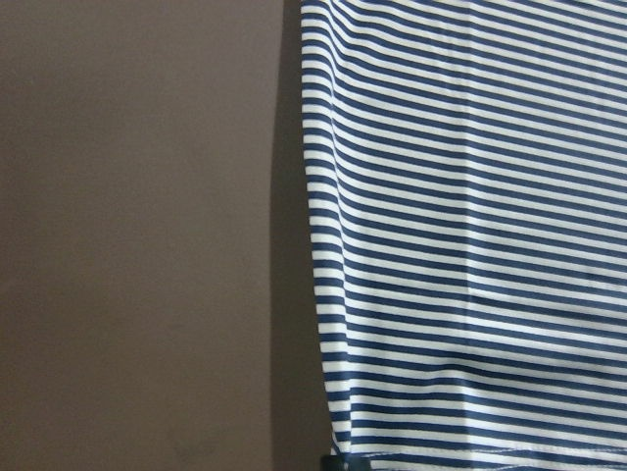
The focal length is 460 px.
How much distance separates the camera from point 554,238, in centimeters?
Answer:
20.8
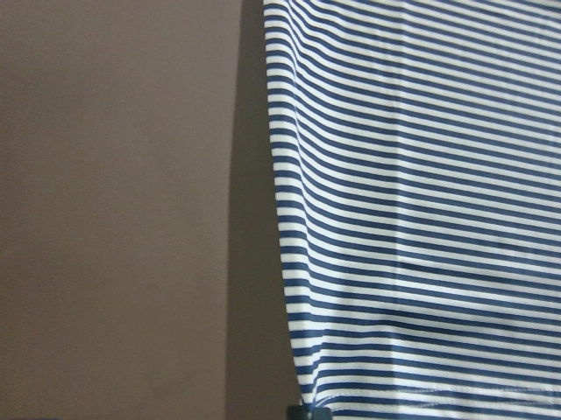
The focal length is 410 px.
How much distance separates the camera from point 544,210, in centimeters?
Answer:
22.6
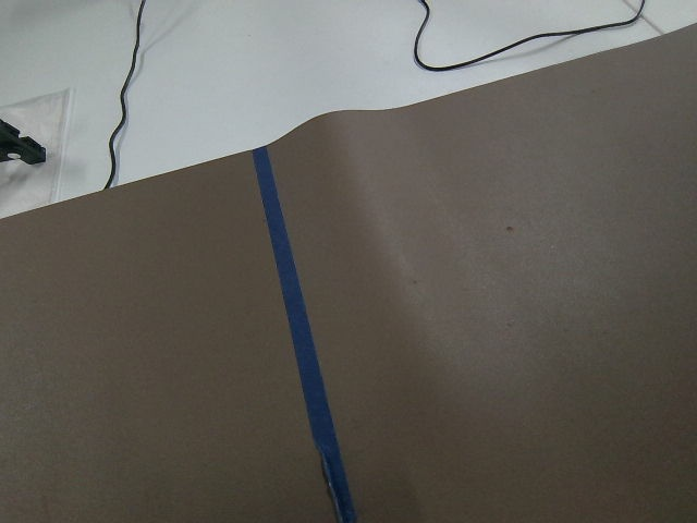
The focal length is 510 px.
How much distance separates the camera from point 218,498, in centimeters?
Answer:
21.6
